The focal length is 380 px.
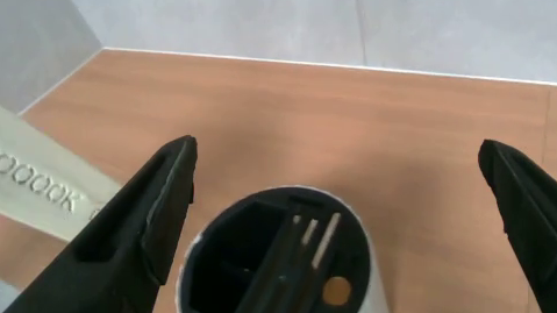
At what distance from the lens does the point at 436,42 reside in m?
0.623

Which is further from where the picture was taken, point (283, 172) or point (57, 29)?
point (57, 29)

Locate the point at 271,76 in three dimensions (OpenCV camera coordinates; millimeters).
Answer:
(-14, -177, 844)

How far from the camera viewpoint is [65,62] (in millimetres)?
1056

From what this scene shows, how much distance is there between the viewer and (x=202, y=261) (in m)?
0.305

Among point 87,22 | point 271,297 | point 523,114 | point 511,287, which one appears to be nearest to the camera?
point 271,297

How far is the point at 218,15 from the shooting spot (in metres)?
0.826

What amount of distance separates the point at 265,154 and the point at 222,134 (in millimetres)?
123

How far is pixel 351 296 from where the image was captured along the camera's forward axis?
25.0 centimetres

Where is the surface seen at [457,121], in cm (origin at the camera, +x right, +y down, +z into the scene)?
(29.9, -5.8, 61.0)

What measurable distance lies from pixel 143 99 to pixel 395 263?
28.58 inches

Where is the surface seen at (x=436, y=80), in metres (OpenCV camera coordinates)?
(0.292, -0.140, 0.678)

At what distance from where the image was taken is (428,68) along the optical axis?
66.4cm

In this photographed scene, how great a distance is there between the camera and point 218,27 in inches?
33.46

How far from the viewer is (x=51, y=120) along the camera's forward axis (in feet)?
3.274

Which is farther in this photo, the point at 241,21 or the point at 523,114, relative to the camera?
the point at 241,21

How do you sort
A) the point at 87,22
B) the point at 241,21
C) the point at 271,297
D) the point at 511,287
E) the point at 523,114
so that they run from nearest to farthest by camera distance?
1. the point at 271,297
2. the point at 511,287
3. the point at 523,114
4. the point at 241,21
5. the point at 87,22

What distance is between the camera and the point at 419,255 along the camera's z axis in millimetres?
467

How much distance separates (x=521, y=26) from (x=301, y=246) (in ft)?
1.646

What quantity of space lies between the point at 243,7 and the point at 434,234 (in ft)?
1.865

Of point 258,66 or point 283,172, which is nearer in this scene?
point 283,172

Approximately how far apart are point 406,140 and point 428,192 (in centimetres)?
11.8

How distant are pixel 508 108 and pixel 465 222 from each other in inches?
8.81
